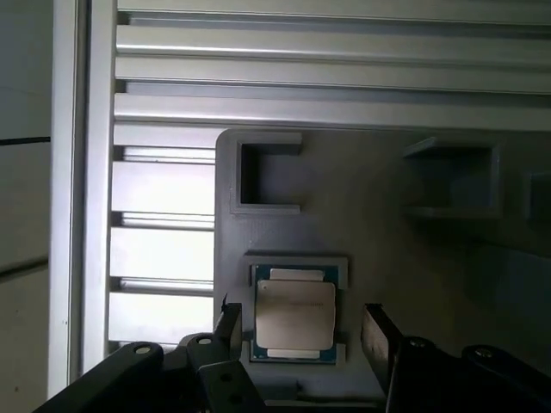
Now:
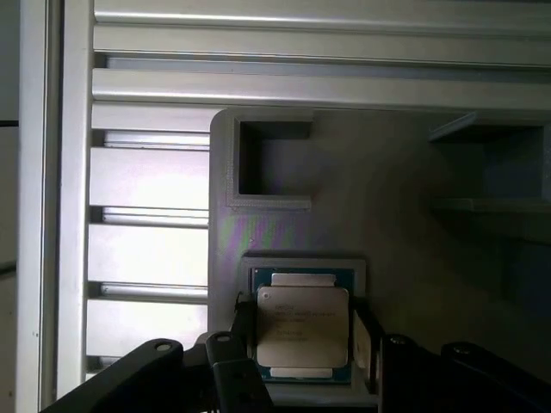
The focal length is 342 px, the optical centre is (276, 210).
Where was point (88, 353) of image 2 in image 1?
[110, 338]
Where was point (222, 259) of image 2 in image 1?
[226, 257]
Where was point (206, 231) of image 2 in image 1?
[212, 234]
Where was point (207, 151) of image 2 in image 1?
[213, 165]
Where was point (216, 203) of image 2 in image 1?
[221, 210]
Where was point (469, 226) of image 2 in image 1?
[438, 229]
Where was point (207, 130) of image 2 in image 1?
[213, 146]
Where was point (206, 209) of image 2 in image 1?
[212, 214]
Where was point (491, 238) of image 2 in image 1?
[456, 240]
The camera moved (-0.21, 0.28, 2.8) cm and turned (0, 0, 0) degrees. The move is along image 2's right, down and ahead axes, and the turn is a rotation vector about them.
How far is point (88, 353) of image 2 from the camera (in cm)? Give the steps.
In image 1: (110, 338)
Lens distortion: small
With the camera's turn undone = (110, 338) rotated by (0, 0, 0) degrees = (110, 338)
Disparity in x = 110 - 88 = 22 px
Pixels from centre = 110 - 276 = -166 px
Depth = (focal length * move right - pixels from centre * move ahead) / disparity = (342 * (-0.21) - (-166) * 2.8) / 22 = (-71.82 - (-464.8)) / 22 = 392.98 / 22 = 17.9 cm
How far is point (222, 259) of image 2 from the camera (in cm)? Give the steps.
In image 1: (226, 257)
Lens distortion: small
With the camera's turn undone = (226, 257) rotated by (0, 0, 0) degrees = (226, 257)
Disparity in x = 226 - 222 = 4 px, too small to triangulate
Depth: about 16.7 cm
